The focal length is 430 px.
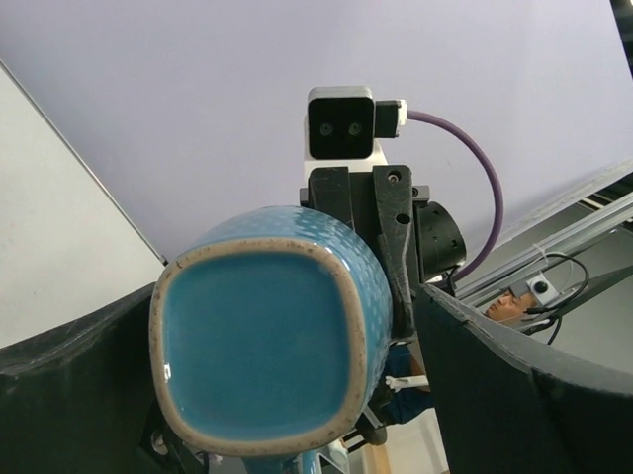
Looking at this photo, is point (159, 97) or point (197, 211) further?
point (197, 211)

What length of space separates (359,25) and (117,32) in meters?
0.409

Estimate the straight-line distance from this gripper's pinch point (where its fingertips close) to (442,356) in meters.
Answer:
0.055

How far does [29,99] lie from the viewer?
0.662m

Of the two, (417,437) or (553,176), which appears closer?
(553,176)

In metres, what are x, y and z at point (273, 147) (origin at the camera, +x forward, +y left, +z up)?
(0.779, 0.078, 0.162)

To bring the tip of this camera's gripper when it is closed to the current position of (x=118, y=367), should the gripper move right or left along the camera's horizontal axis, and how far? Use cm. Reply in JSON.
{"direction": "left", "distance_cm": 4.1}

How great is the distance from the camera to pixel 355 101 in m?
0.265

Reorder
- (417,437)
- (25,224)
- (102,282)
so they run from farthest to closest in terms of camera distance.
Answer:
(417,437)
(102,282)
(25,224)

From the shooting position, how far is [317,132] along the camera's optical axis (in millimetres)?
276

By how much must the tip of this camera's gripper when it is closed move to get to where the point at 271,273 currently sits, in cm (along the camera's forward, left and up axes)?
(-5.1, 0.2, 1.1)

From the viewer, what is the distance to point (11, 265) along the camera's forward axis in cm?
47.0

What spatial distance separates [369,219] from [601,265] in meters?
3.644

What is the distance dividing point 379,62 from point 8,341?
27.36 inches

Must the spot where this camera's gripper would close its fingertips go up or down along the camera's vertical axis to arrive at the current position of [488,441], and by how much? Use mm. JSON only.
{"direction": "down", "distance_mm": 23}

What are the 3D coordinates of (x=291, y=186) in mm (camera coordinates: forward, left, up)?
(802, 47, 95)

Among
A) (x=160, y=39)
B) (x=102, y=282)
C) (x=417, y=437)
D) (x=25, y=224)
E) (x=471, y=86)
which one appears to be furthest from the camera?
(x=417, y=437)

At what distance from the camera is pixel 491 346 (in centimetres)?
8.9

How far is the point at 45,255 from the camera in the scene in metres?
0.522

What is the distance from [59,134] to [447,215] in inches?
25.26

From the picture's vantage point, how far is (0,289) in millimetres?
441

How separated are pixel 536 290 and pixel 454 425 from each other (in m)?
0.821

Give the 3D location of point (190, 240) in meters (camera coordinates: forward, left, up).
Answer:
(0.827, 0.245, -0.007)

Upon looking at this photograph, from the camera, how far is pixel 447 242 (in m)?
0.331

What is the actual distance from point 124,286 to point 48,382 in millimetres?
605

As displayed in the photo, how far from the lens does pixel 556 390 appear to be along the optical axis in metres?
0.063
